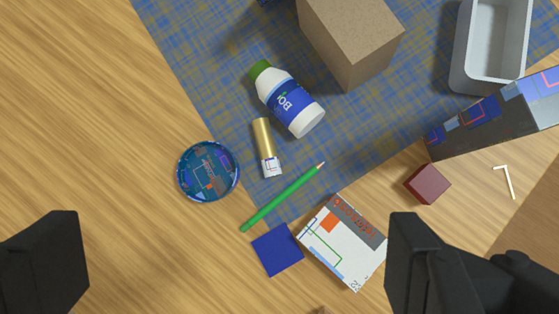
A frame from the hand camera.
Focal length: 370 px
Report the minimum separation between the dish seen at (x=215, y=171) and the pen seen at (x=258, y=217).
roughly 3.8 centimetres

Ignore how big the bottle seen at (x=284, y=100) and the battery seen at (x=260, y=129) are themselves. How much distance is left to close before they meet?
roughly 1.0 centimetres

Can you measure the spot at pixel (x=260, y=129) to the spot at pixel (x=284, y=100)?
roughly 4.7 centimetres

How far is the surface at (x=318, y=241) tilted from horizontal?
roughly 0°

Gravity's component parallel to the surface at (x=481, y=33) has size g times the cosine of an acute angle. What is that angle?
roughly 90°

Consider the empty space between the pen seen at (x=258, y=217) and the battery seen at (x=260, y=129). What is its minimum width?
roughly 1.6 centimetres

